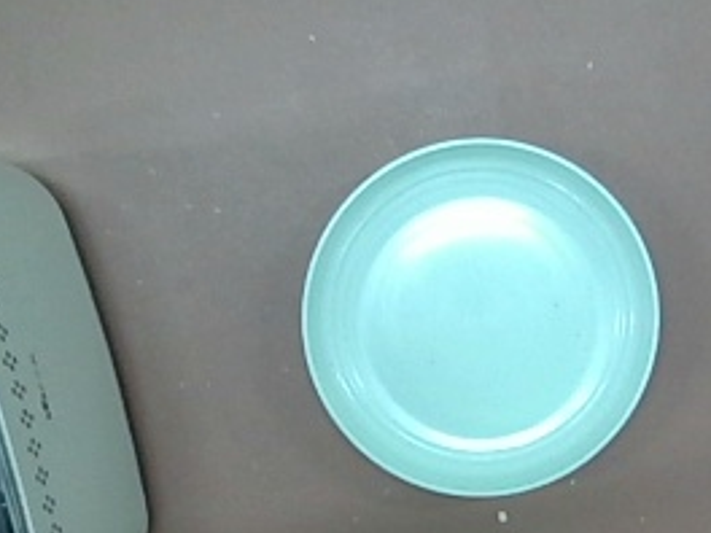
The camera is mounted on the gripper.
* **nearest to cam (the surface at (321, 496)|the surface at (25, 308)):** The surface at (25, 308)
* **camera-to-surface at (133, 415) distance:** 620 millimeters
* **depth at the surface at (580, 144):** 596 millimeters
